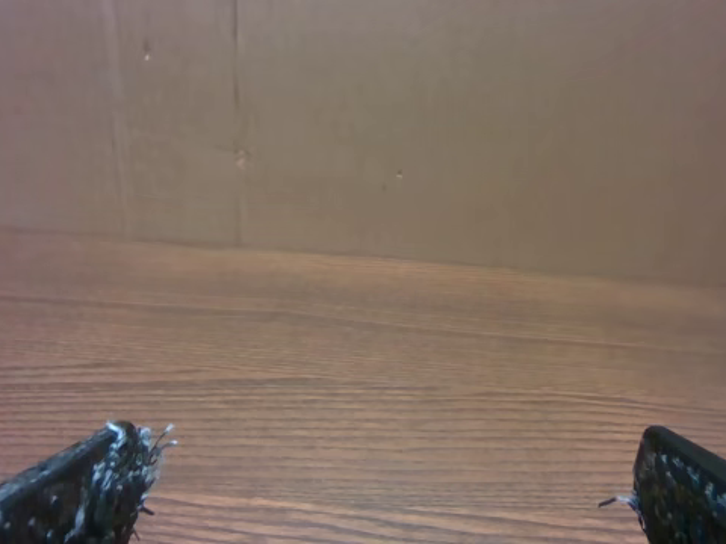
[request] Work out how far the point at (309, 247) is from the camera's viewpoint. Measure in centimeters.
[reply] approx. 64.3 centimeters
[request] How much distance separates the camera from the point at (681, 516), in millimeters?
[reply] approx. 79 millimeters
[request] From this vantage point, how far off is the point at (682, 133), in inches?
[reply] approx. 21.9 inches
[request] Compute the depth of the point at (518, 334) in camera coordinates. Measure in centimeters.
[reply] approx. 49.0 centimeters
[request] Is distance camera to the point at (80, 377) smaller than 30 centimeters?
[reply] nope
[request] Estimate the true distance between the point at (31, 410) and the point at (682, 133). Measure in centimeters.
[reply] approx. 69.9 centimeters
